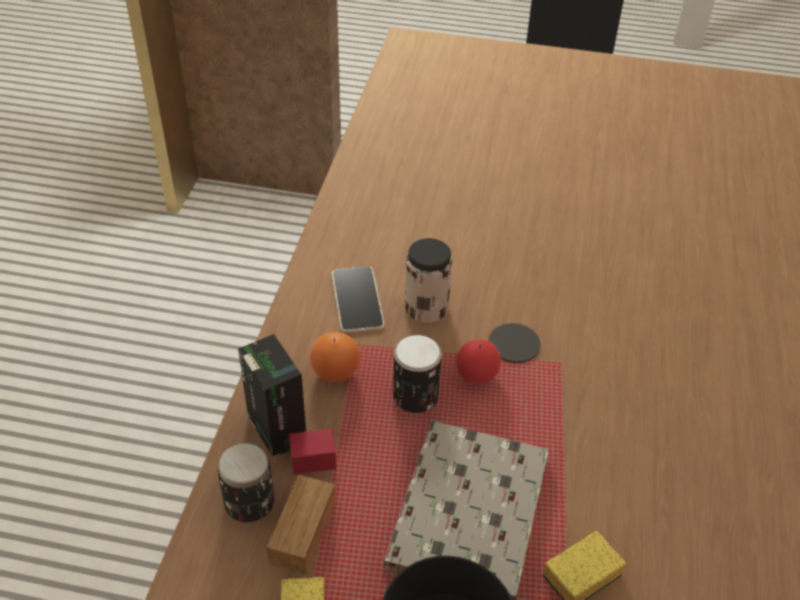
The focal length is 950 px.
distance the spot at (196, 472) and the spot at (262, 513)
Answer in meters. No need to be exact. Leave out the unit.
1.2
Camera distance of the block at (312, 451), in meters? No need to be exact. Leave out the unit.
1.4
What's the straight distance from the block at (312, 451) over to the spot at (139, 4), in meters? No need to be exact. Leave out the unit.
1.8
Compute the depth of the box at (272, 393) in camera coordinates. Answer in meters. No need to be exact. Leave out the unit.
1.3
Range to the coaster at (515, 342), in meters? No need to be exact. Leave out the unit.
1.6
